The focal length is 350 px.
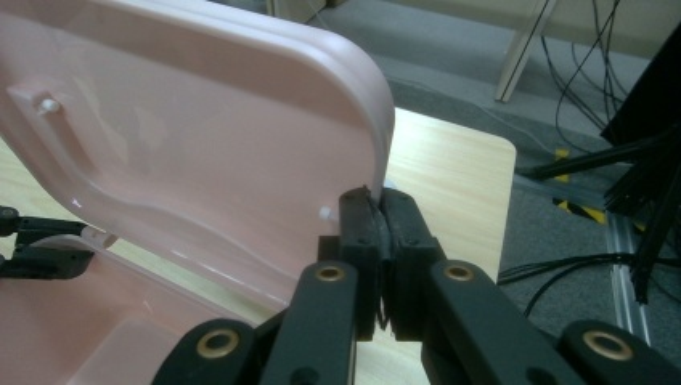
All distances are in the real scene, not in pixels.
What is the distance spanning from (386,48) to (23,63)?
1755 millimetres

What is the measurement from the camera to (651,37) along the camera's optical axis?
1.180 metres

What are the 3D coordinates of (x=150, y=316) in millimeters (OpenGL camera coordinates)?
(-175, -115, -320)

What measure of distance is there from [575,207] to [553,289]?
0.334 m

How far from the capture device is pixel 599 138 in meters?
1.358

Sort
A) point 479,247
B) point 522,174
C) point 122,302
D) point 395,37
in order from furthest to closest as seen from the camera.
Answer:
point 395,37 → point 522,174 → point 479,247 → point 122,302

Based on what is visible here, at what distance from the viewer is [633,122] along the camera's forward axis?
1102 millimetres

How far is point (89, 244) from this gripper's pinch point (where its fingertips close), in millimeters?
220

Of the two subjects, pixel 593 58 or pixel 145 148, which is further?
pixel 593 58

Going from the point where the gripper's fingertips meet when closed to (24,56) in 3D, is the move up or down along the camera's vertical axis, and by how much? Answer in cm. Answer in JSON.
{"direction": "up", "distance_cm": 7.6}

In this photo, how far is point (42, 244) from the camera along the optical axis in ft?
0.729

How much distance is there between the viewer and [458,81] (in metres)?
1.598

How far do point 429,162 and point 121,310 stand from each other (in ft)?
1.241

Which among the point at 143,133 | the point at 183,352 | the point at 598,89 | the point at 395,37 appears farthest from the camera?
the point at 395,37

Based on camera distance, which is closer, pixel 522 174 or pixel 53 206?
pixel 53 206

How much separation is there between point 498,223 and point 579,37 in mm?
1262

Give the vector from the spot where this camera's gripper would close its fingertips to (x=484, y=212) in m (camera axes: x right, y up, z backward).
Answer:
(0.161, -0.018, -0.298)

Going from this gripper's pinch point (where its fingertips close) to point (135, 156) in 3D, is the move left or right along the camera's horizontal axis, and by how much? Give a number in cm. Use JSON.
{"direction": "left", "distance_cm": 13.0}

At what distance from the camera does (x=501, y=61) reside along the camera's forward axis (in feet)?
5.604

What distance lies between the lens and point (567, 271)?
997 mm

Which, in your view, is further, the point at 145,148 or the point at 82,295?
the point at 82,295

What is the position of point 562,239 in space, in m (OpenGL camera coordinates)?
(0.686, -0.148, -1.067)

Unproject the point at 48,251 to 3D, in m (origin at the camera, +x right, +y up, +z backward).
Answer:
(-0.189, -0.038, -0.225)

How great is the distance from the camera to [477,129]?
1.384 m

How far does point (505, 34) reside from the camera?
1.873 metres

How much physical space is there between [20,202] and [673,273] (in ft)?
4.834

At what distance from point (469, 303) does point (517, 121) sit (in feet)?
5.139
